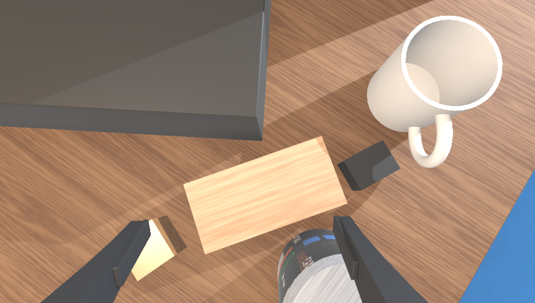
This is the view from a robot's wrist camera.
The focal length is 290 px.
Of the block at column 264, row 194 and the block at column 368, row 166, the one the claw is nearest to is the block at column 264, row 194.
Of the mug at column 441, row 75 and the can at column 315, row 271, the one the claw is nearest to is the can.
Of the block at column 158, row 247 and the spot at pixel column 381, row 225, the one the claw is nearest to is the block at column 158, row 247.
Of the spot at pixel column 5, row 161 and the spot at pixel column 512, row 7, the one the claw is nearest to is the spot at pixel column 5, row 161.
